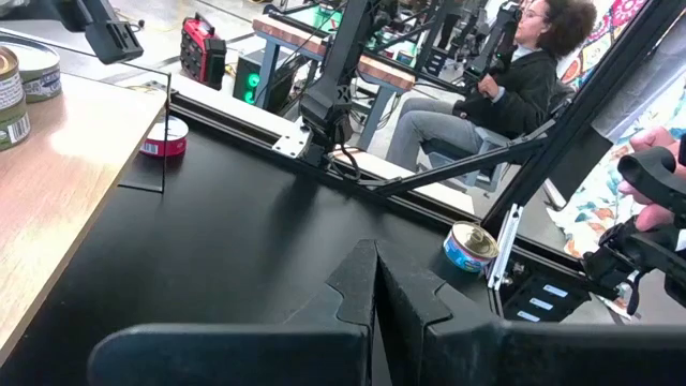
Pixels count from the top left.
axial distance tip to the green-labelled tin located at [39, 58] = 0.279 meters
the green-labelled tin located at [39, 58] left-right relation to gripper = left
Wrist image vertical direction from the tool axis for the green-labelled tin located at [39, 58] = up
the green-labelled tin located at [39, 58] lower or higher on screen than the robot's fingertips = higher
